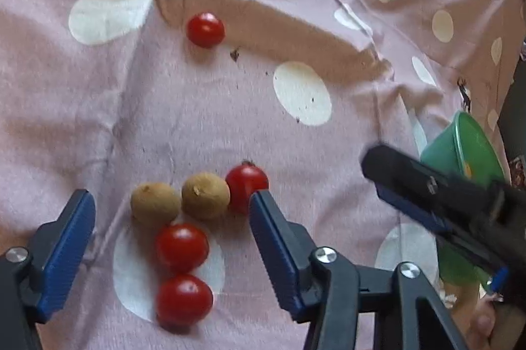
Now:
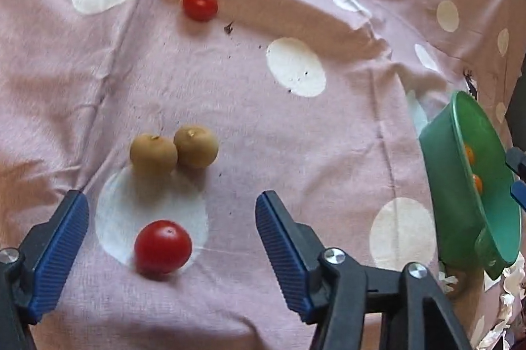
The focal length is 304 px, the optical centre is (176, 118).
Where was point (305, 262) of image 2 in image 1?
on the gripper
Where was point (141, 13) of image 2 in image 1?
[145, 41]
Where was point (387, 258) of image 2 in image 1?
hidden
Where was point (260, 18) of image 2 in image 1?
[265, 42]
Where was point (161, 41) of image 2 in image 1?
[167, 71]
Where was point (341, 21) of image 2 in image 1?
[346, 43]
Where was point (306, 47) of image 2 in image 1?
[312, 70]
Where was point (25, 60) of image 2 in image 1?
[22, 99]
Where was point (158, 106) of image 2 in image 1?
[168, 147]
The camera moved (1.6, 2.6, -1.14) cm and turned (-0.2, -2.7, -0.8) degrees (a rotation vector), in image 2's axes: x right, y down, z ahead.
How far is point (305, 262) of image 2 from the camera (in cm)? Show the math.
Same point in image 1: it moves with the camera, so can't triangulate
Depth by eye ≈ 7.2 cm
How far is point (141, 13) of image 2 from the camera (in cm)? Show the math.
Same point in image 1: (145, 41)
Lens distortion: too large to triangulate
Depth by eye ≈ 22.0 cm
